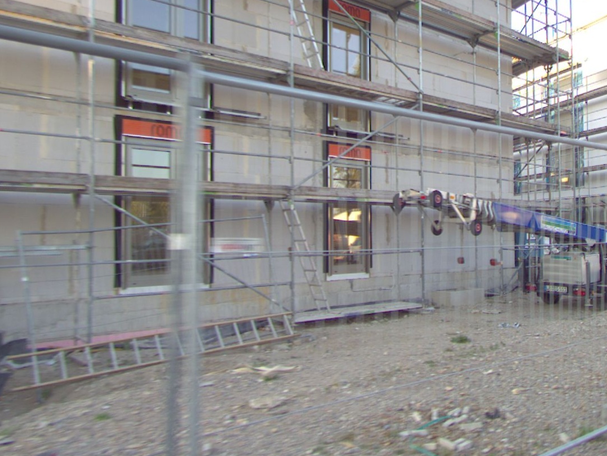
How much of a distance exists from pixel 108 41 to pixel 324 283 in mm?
9628

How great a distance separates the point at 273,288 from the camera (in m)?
10.5

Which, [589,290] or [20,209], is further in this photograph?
[589,290]

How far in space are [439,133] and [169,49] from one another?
39.4 feet

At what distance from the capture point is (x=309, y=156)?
36.0ft

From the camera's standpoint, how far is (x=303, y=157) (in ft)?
35.6

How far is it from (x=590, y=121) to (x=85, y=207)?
29972 mm

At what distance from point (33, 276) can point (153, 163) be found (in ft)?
7.75

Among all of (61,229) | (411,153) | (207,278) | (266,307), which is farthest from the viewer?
(411,153)

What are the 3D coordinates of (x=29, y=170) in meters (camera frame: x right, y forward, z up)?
(-3.81, 8.37, 0.79)

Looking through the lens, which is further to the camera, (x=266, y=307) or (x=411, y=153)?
(x=411, y=153)

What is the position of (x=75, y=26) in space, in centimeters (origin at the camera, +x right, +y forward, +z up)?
(-60, 157, 52)

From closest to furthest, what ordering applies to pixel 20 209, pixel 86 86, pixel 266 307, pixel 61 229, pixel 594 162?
pixel 61 229, pixel 20 209, pixel 86 86, pixel 266 307, pixel 594 162

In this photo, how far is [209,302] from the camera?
32.2ft

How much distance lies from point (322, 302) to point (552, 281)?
4.63 m

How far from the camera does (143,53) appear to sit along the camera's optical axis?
1725 millimetres

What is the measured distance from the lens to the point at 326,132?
11.2 m

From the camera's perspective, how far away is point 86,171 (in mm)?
8821

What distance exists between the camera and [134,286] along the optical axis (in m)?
9.15

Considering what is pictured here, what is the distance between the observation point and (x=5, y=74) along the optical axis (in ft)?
27.1

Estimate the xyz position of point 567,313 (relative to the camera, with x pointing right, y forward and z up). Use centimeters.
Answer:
(505, 1022, -158)

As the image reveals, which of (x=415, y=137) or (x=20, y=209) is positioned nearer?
(x=20, y=209)

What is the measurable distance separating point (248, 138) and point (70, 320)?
4071mm
